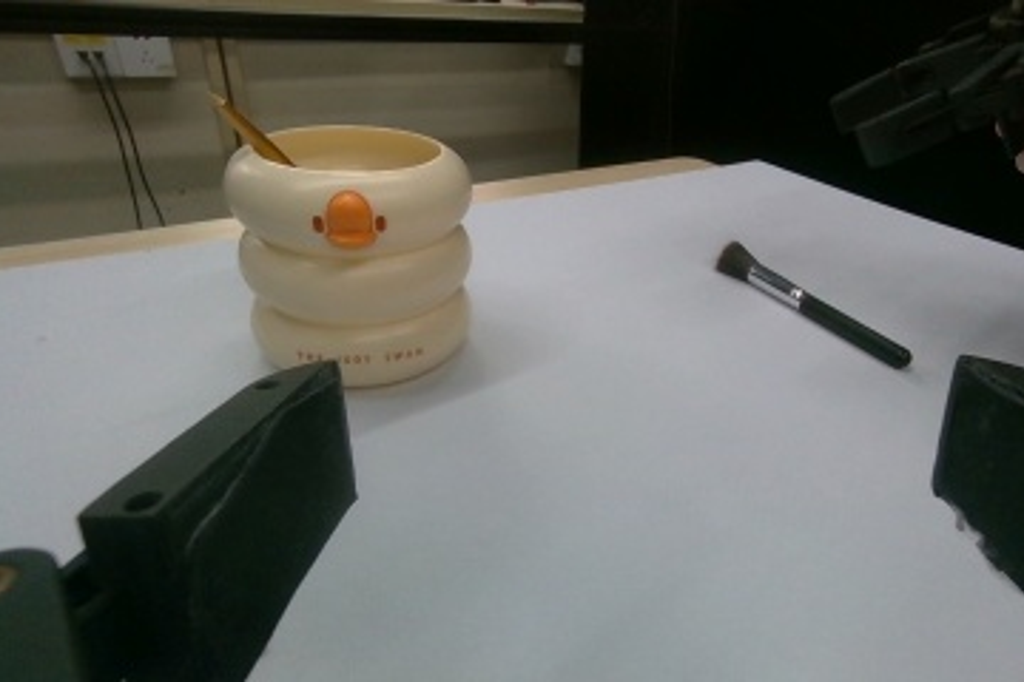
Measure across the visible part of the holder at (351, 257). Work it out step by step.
True size ≈ 9.5 cm
Opposite edges: (240, 245), (467, 245)
Size in the image = 467 − 240 = 227 px
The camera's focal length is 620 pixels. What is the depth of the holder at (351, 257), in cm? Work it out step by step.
Depth = focal length × true size / size in the image = 620 × 9.5 / 227 = 25.9 cm
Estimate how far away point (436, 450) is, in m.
0.25
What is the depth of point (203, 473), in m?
0.06
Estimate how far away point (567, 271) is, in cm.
40.8
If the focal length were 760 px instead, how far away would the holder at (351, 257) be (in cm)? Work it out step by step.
Depth = focal length × true size / size in the image = 760 × 9.5 / 227 = 31.8 cm
